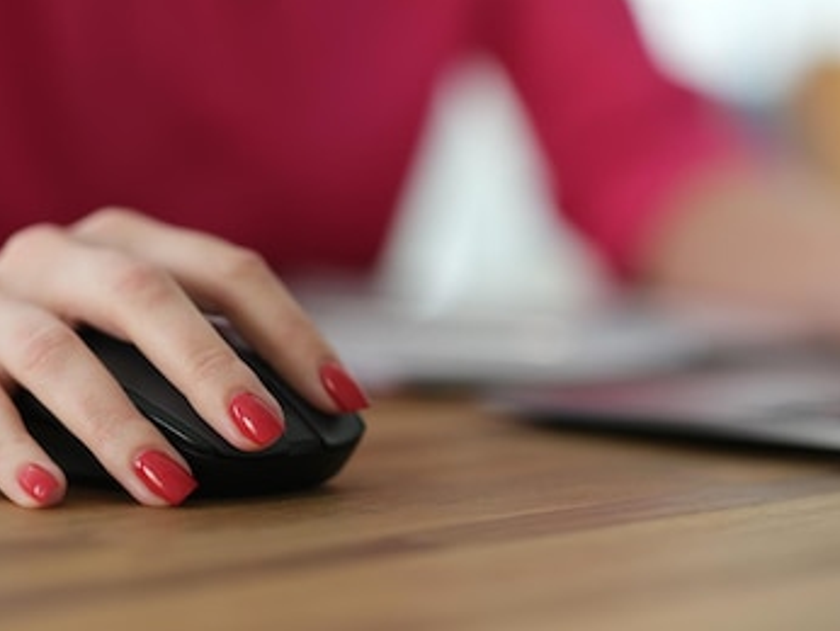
Compute the depth of the black computer mouse in camera coordinates.
The depth of the black computer mouse is 0.777m.
Measure the surface at 200,396 to the surface at 248,501, straight line.
Measured point to point, the surface at 200,396 and the surface at 248,501 are 0.031m apart.
what's the real distance the surface at 282,498 to the black computer mouse at 197,438
distance from the surface at 282,498 to the black computer mouse at 197,438 is roughly 0.031m
Distance of the surface at 200,396 from the lens?
The surface at 200,396 is at a depth of 0.778m.
what depth is the surface at 282,498 at
From the lens, the surface at 282,498 is about 0.793m away.
